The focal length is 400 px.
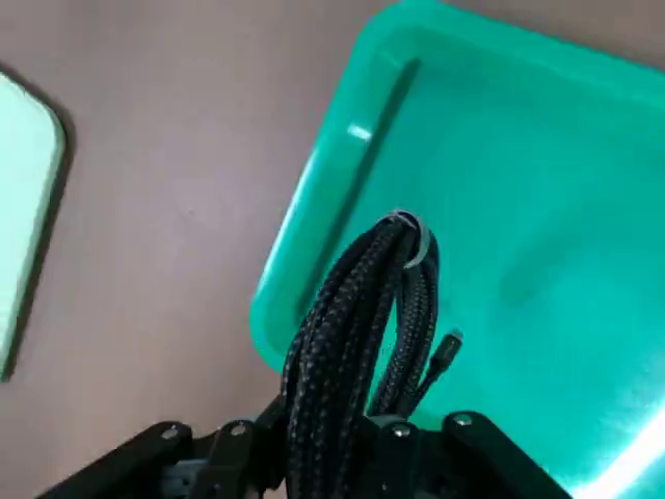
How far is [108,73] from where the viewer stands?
1.242 feet

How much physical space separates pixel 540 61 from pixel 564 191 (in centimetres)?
7.3

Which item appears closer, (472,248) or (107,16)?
(472,248)

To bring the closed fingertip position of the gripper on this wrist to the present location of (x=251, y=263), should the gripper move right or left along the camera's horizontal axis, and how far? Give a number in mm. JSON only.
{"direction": "left", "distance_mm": 59}

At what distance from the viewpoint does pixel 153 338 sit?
39.4 centimetres

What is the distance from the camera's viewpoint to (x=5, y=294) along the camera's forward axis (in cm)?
49.5

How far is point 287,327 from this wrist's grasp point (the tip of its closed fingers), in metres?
0.153

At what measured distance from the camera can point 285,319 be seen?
0.304m

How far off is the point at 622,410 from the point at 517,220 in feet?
0.407

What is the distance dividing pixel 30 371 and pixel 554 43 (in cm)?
62.6

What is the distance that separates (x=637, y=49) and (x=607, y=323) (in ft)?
0.487

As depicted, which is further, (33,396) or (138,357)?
(33,396)

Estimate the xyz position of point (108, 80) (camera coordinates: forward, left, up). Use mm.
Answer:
(380, 214, 163)

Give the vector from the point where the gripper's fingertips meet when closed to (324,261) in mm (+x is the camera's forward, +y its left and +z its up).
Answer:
(141, -2, 47)

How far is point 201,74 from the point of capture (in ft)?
1.091

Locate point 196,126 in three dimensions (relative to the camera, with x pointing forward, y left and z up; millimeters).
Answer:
(340, 116, 106)

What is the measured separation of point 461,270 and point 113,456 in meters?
0.217

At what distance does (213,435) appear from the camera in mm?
107

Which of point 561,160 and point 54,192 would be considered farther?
point 54,192

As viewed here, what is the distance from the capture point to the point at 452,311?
0.265 metres

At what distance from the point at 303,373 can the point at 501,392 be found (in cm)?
19.3

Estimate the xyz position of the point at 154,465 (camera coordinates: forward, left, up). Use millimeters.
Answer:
(92, 41, -49)

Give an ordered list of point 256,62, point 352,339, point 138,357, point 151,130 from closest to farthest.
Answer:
point 352,339 → point 256,62 → point 151,130 → point 138,357

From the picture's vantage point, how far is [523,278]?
0.245m

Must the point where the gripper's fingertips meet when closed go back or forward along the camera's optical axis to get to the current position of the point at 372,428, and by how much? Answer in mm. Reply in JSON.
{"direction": "back", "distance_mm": 49}

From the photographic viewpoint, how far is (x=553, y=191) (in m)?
0.233

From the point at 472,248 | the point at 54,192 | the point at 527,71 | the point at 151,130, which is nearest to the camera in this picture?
the point at 527,71
